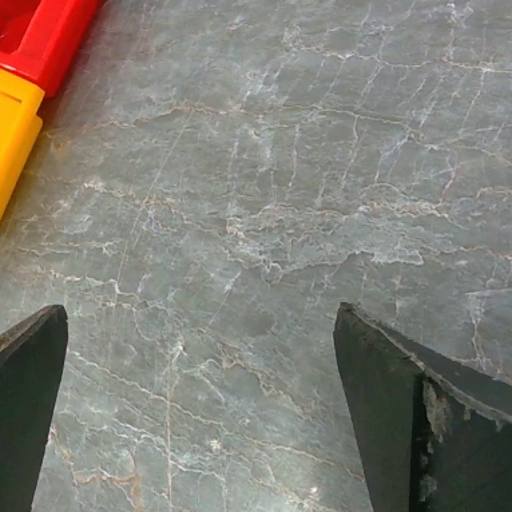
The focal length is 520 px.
**Question:** Which horizontal direction must the red bin located at (11, 0) itself travel to be centred in the picture?
A. right
B. left
**Answer:** A.

**Question:** Would 510 millimeters of travel straight ahead put the fingertips further forward than the red bin located at (11, 0)?
A. No
B. Yes
**Answer:** B.

